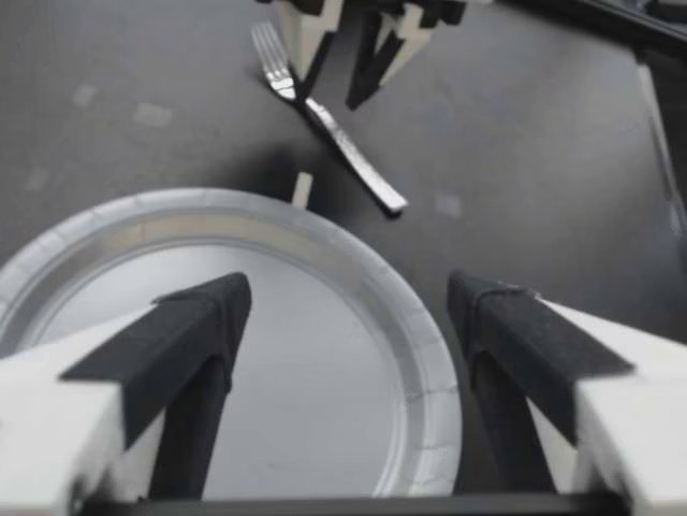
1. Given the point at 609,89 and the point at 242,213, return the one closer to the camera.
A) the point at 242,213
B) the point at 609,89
A
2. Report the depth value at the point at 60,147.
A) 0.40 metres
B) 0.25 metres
A
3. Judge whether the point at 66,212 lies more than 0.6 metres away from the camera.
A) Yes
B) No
B
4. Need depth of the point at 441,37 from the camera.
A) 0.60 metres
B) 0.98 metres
A
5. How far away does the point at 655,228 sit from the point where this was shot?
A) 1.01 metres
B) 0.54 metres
B
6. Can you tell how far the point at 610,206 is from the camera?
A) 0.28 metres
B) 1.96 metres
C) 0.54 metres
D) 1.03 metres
C
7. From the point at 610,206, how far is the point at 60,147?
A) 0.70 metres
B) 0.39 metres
B
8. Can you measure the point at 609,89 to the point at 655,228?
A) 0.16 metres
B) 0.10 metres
A
